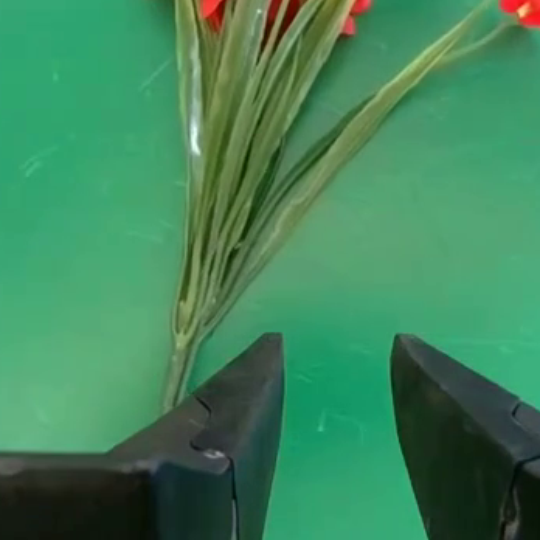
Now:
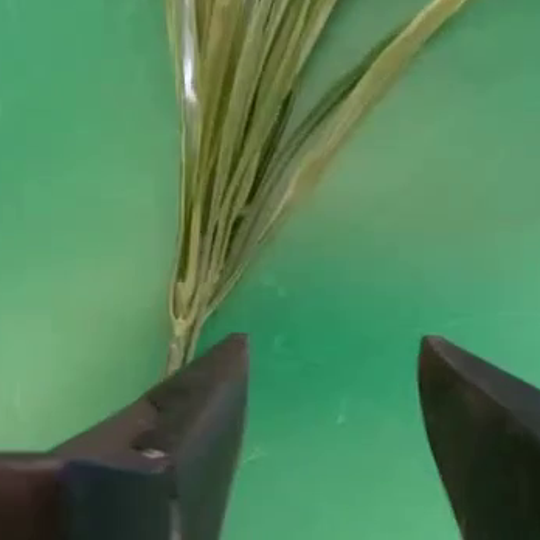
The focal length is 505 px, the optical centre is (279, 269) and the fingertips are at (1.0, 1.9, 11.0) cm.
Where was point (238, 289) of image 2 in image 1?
[231, 313]
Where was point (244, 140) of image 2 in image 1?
[239, 184]
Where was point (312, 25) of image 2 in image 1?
[296, 95]
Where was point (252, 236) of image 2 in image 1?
[244, 267]
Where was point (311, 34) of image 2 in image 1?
[295, 102]
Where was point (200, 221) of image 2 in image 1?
[200, 252]
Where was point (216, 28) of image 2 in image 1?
[217, 98]
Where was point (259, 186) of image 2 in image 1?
[252, 225]
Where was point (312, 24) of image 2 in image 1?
[296, 94]
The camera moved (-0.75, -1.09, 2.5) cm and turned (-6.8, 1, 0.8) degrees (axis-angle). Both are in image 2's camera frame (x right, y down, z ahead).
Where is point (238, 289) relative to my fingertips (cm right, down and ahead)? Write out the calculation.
Same point in image 1: (231, 313)
Lens distortion: small
Corrected for the turn = (231, 313) rotated by (6.8, -1, -0.8) degrees = (222, 254)
Parallax in y = 254 - 289 = -35 px
Pixels from centre = 254 - 269 = -15 px
Depth = (focal length × move down - pixels from centre × move ahead) / parallax = (505 × (-1.09) - (-15) × 2.5) / (-35) = (-550.45 - (-37.5)) / (-35) = -512.95 / (-35) = 14.7 cm
Right of the camera = (x - centre x) × depth / focal length = (238 - 279) × 14.7 / 505 = -1.2 cm
Down from the camera = (y - centre y) × depth / focal length = (289 - 269) × 14.7 / 505 = 0.6 cm
Offset = (right, down, depth) - fingertips = (-1.2, 0.6, 14.7) - (1.0, 1.9, 11.0) = (-2.2, -1.3, 3.7) cm
Would the fingertips close on that exact spot? no
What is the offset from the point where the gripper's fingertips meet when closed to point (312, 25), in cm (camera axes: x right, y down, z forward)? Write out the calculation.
Same point in image 1: (296, 95)
Lens distortion: small
Corrected for the turn = (296, 95) rotated by (6.8, -1, -0.8) degrees = (285, 25)
Parallax in x = 285 - 312 = -27 px
Pixels from centre = 285 - 279 = 6 px
Depth = (focal length × move right - pixels from centre × move ahead) / parallax = (505 × (-0.75) - 6 × 2.5) / (-27) = (-378.75 - 15) / (-27) = -393.75 / (-27) = 14.6 cm
Right of the camera = (x - centre x) × depth / focal length = (312 - 279) × 14.6 / 505 = 1.0 cm
Down from the camera = (y - centre y) × depth / focal length = (25 - 269) × 14.6 / 505 = -7.1 cm
Offset = (right, down, depth) - fingertips = (1.0, -7.1, 14.6) - (1.0, 1.9, 11.0) = (0.0, -9.0, 3.6) cm
Would the fingertips close on that exact spot? no
